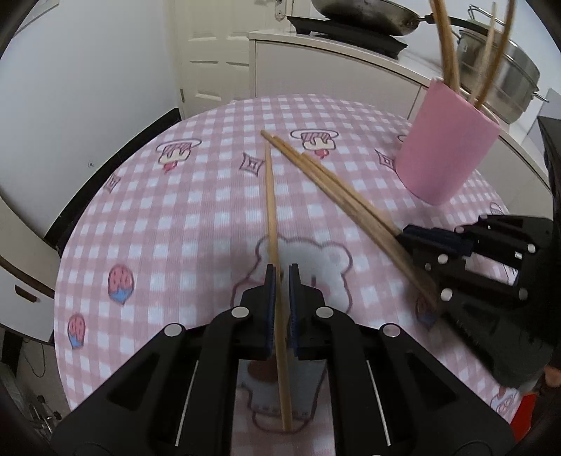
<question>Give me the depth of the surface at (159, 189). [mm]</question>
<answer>About 173 millimeters.</answer>
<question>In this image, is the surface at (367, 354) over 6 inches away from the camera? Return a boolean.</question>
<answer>False</answer>
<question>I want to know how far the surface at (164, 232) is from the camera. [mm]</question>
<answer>About 151 millimeters.</answer>
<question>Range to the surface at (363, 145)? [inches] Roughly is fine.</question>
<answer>About 9 inches.</answer>
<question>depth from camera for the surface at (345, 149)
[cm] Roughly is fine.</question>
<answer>About 22 centimeters.</answer>
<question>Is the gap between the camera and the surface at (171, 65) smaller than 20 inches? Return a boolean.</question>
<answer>False</answer>
